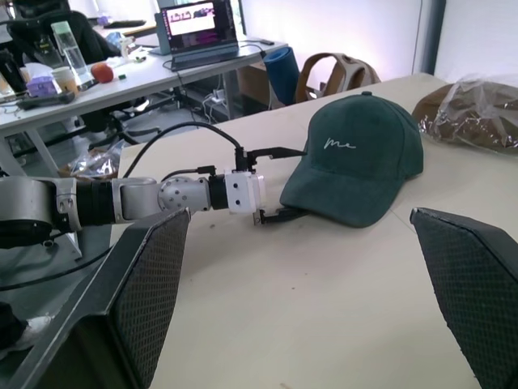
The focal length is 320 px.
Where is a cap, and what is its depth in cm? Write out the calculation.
Pixel: (364, 147)
Endpoints: (308, 141), (405, 179)
Size in the image = √((405 - 308)² + (179 - 141)²) = 104 px
Physical size ≈ 16.3 cm
Depth = focal length · physical size / size in the image = 320 · 16.3 / 104 = 50.2 cm
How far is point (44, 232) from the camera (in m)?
0.347
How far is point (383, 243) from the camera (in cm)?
40.9
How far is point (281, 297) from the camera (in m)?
0.361
